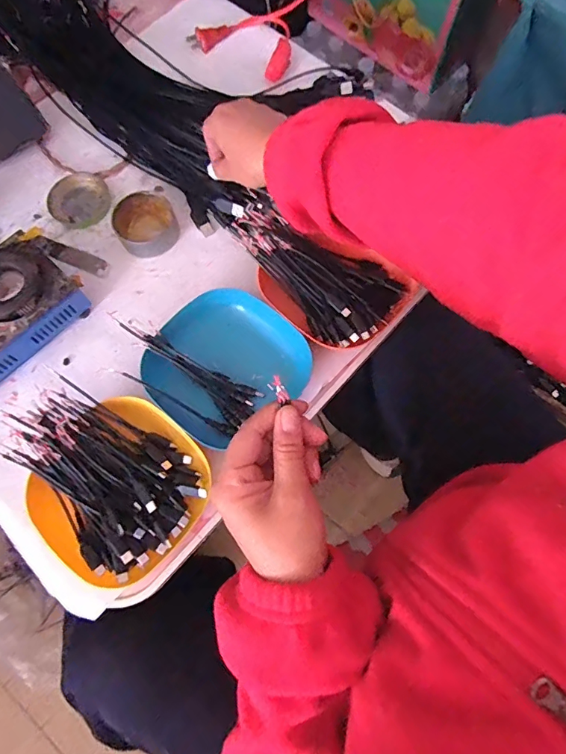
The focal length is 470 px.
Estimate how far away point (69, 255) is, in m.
0.50
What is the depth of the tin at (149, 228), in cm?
50.0
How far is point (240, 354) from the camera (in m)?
0.43
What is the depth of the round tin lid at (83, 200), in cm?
52.5
